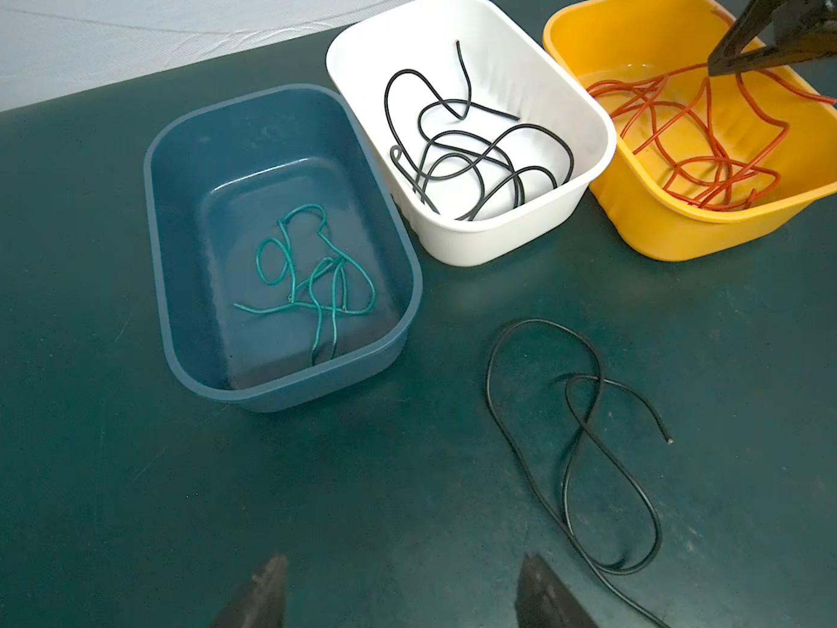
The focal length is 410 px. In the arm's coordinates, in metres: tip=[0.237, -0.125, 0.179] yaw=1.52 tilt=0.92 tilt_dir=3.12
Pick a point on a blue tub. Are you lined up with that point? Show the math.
Blue tub: pixel (161, 252)
Where the gripper would land if it went straight down: (404, 572)
Offset right in the picture ≈ -0.159 m
Offset up in the picture ≈ 0.182 m
Picture right, in the arm's axes = (cos(yaw), sin(yaw)) = (cos(1.52), sin(1.52)) = (0.051, 0.999)
Picture up, in the arm's axes = (-sin(yaw), cos(yaw)) = (-0.999, 0.051)
Move = offset right * picture right + offset up * picture up = -0.159 * (0.051, 0.999) + 0.182 * (-0.999, 0.051) = (-0.190, -0.150) m
New position = tip + move = (0.237, -0.125) + (-0.190, -0.150) = (0.047, -0.275) m
Length of the move = sqrt((-0.190)^2 + (-0.150)^2) = 0.242 m
Lined up (within 0.02 m)? 0.242 >= 0.02, so no
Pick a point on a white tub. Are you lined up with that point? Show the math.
White tub: pixel (597, 144)
Where the gripper would land if it went straight down: (404, 572)
Offset right in the picture ≈ 0.152 m
Offset up in the picture ≈ 0.267 m
Picture right, in the arm's axes = (cos(yaw), sin(yaw)) = (cos(1.52), sin(1.52)) = (0.051, 0.999)
Picture up, in the arm's axes = (-sin(yaw), cos(yaw)) = (-0.999, 0.051)
Move = offset right * picture right + offset up * picture up = 0.152 * (0.051, 0.999) + 0.267 * (-0.999, 0.051) = (-0.259, 0.165) m
New position = tip + move = (0.237, -0.125) + (-0.259, 0.165) = (-0.022, 0.040) m
Length of the move = sqrt((-0.259)^2 + 0.165^2) = 0.307 m
Lined up (within 0.02 m)? 0.307 >= 0.02, so no
